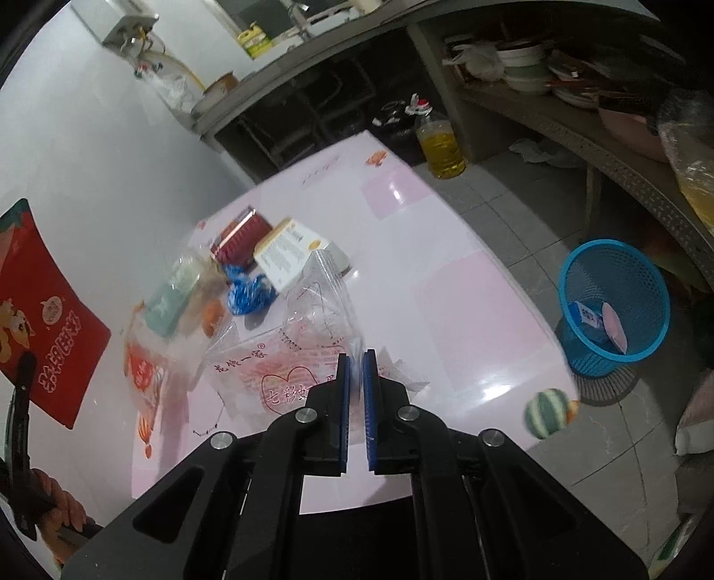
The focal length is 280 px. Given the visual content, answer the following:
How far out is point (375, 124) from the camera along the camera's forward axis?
111.3 cm

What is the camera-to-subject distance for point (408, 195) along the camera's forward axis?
11.73 inches

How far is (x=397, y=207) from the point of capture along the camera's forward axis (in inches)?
11.61

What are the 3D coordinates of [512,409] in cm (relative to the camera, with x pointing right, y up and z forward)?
(9.4, -6.8, 13.3)

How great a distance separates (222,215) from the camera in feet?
2.11

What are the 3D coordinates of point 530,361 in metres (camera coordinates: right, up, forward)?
(0.110, -0.041, 0.142)

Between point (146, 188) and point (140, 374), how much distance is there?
2.188 feet

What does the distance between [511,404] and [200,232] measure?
2.596 ft

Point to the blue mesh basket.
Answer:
(613, 308)

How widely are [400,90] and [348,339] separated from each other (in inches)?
61.28

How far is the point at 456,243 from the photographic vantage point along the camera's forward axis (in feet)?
0.74

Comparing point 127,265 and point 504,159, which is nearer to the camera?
point 127,265

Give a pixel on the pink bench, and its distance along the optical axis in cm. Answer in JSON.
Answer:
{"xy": [469, 286], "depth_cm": 19.6}

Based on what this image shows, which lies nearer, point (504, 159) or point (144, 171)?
point (144, 171)

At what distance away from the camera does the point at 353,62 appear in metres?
1.03

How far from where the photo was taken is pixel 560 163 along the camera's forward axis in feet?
2.45

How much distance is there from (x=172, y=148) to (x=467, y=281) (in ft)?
3.71

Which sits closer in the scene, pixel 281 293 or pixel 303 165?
pixel 281 293

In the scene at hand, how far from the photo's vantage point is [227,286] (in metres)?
0.39

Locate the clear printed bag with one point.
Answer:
[290,353]
